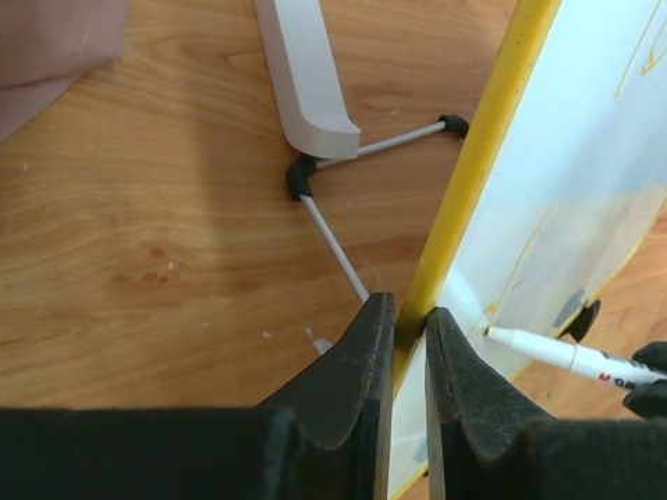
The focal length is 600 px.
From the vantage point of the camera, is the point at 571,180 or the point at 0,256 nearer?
the point at 571,180

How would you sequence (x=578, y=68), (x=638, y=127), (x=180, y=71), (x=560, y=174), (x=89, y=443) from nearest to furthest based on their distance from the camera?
1. (x=89, y=443)
2. (x=578, y=68)
3. (x=560, y=174)
4. (x=638, y=127)
5. (x=180, y=71)

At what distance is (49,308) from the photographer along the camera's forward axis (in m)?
0.23

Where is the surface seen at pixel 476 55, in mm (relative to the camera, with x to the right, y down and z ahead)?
(108, -147, 440)

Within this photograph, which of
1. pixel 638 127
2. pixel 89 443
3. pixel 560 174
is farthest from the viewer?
pixel 638 127

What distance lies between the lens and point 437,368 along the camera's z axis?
0.327ft

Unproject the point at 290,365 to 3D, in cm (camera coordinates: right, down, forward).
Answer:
(-1.8, 5.2, 27.5)

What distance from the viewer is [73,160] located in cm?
24.7

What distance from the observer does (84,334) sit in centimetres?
23.1

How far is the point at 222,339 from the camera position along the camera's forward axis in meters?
0.26

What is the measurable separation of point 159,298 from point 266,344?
5.0cm

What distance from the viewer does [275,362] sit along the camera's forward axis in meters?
0.27

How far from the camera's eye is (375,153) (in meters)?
0.35

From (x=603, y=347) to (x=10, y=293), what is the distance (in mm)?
376

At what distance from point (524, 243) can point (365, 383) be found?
0.334 feet

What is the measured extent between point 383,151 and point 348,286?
90mm

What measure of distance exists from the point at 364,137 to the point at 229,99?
0.271ft

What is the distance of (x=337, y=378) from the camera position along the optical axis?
94 mm

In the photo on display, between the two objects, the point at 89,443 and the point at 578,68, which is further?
the point at 578,68

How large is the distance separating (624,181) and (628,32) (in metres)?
0.12

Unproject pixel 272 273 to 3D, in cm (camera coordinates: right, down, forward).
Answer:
(-2.7, 1.1, 28.4)

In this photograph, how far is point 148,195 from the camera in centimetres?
26.0

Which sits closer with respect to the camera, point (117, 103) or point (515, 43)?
point (515, 43)
